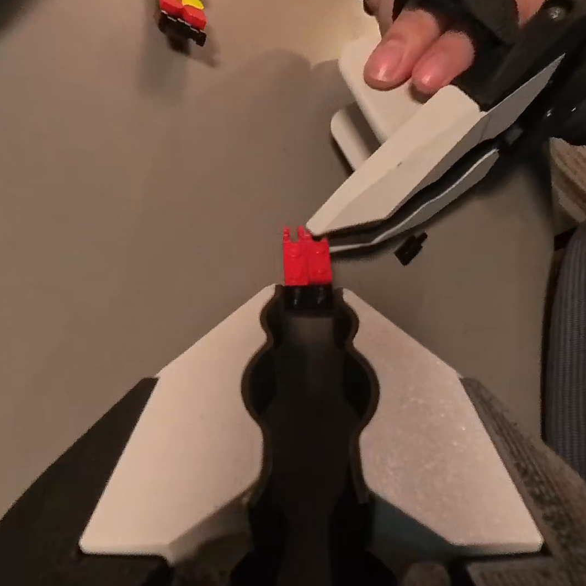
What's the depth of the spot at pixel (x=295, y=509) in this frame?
The depth is 13.5 centimeters.
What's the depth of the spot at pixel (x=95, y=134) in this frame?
The depth is 14.9 centimeters.
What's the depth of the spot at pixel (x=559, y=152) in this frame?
The depth is 36.6 centimeters.
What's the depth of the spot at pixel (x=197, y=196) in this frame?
The depth is 16.1 centimeters.
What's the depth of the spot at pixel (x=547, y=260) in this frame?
The depth is 28.9 centimeters.
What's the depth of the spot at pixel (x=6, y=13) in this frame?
The depth is 14.9 centimeters.
